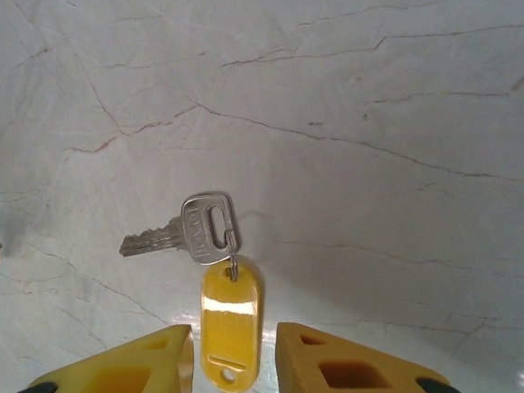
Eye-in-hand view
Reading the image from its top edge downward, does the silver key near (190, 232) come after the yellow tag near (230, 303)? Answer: No
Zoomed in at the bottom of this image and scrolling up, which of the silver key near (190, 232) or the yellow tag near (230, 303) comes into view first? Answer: The yellow tag
